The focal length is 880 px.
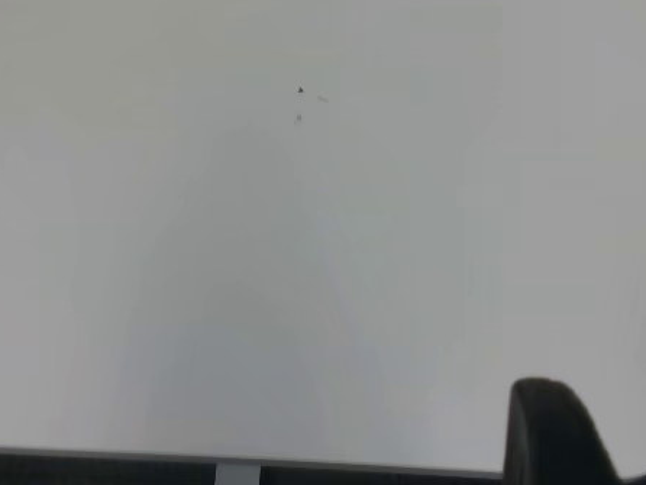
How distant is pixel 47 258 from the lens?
0.520m

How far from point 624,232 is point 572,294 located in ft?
0.173

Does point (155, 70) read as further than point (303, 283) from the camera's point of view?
Yes

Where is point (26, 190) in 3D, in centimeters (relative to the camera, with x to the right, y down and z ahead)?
(-17.9, -3.2, 54.1)

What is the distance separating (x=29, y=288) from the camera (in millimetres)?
512

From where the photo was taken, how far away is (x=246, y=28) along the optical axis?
0.593 metres

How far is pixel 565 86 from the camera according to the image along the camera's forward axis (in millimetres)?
569

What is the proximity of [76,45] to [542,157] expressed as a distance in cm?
31.0

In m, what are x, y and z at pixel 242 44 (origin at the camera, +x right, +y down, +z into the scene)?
(-0.053, -0.131, 0.587)

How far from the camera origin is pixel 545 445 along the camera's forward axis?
10.3 cm

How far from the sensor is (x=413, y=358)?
0.491 meters

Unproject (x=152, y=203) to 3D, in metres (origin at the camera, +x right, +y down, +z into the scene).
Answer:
(-0.103, -0.024, 0.536)

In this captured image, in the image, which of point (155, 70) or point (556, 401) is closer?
point (556, 401)

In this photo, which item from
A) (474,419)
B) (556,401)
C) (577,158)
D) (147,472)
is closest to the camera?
(556,401)

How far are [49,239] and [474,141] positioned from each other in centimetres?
26.4

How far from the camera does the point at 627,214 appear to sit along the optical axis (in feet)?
1.733

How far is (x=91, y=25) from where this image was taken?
23.41 inches

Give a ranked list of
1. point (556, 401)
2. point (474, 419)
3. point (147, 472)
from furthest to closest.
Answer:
point (147, 472), point (474, 419), point (556, 401)

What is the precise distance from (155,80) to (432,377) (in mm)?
261

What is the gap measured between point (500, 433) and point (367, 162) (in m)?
0.181

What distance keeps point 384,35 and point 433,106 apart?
0.064 meters

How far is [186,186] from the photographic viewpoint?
1.773ft

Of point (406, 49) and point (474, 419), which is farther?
point (406, 49)
